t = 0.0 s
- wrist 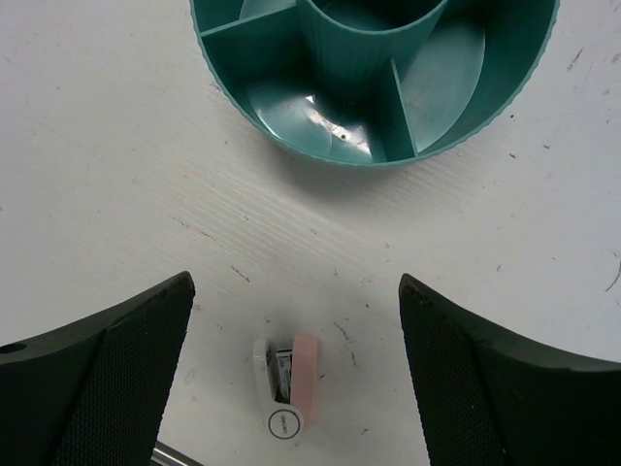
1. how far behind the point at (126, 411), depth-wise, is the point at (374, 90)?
Approximately 96 mm
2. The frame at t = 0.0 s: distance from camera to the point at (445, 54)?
Approximately 215 mm
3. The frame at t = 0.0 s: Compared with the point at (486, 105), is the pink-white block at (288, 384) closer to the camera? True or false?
False
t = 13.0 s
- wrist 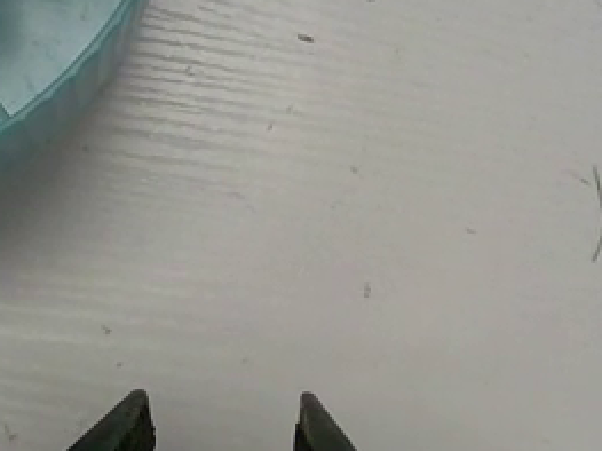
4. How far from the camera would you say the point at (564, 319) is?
Approximately 278 mm
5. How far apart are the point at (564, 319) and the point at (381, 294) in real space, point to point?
Approximately 60 mm
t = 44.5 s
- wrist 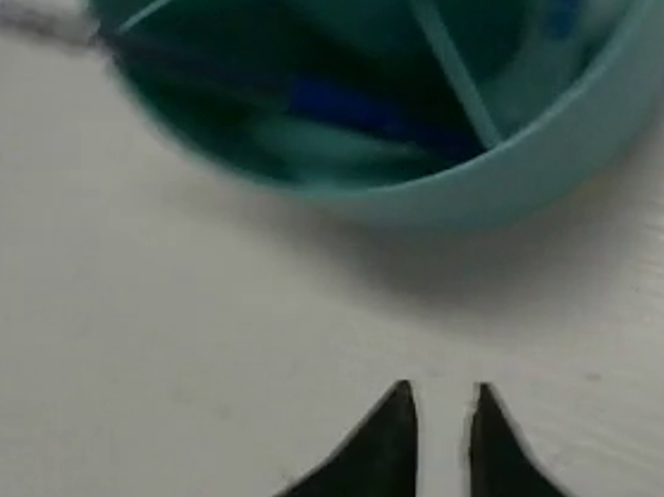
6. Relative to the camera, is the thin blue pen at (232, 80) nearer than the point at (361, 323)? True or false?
True
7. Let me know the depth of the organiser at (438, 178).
Approximately 201 mm
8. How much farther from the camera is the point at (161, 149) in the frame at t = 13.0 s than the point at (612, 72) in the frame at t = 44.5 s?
54 mm
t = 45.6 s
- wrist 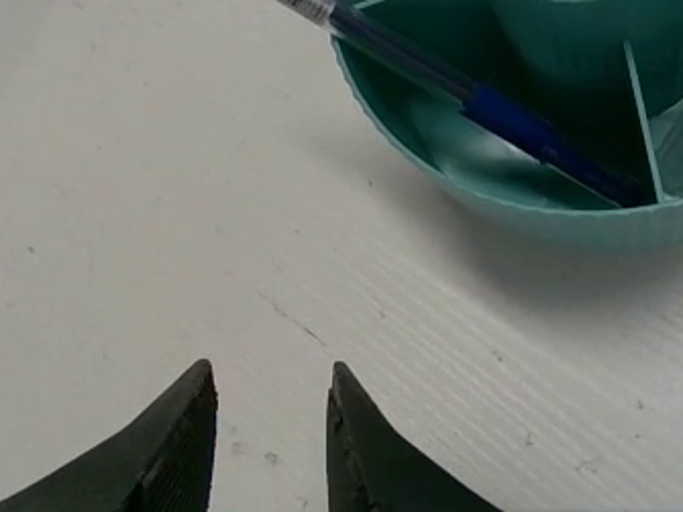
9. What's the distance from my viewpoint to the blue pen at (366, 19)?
Approximately 221 mm
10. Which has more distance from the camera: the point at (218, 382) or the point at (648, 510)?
The point at (218, 382)
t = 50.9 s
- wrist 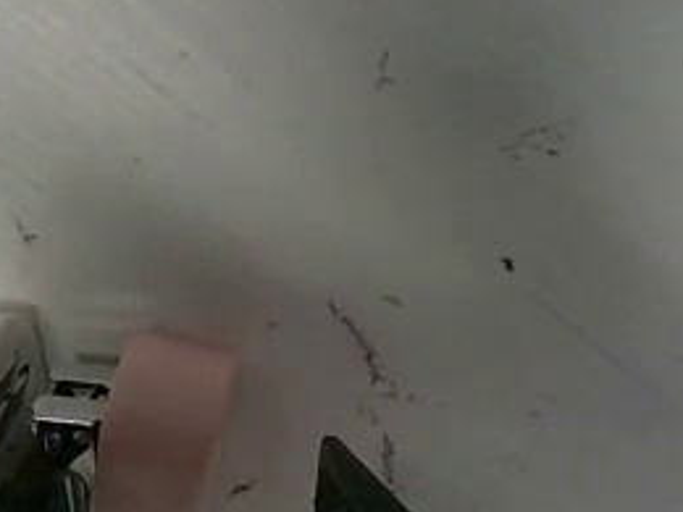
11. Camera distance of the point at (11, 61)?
Approximately 138 mm
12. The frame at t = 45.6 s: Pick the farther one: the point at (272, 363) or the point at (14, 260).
The point at (14, 260)
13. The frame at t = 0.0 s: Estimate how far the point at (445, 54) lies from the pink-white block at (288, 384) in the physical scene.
Approximately 223 mm
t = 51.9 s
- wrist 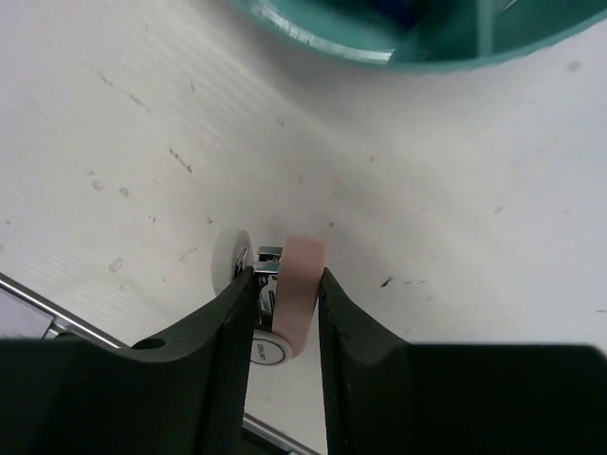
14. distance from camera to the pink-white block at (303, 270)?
Approximately 133 mm
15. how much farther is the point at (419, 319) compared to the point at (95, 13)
Approximately 67 mm
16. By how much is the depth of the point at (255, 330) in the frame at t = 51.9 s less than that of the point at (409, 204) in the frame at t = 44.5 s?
67 mm
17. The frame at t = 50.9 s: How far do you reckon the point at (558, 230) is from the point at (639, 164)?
Approximately 13 mm
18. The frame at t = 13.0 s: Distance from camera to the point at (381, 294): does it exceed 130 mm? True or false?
True
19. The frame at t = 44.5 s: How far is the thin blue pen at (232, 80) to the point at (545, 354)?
Approximately 123 mm
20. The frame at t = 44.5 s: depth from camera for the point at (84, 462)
Approximately 339 mm
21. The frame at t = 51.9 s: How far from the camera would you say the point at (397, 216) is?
Approximately 207 mm
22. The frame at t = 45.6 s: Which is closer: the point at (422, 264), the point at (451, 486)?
The point at (451, 486)
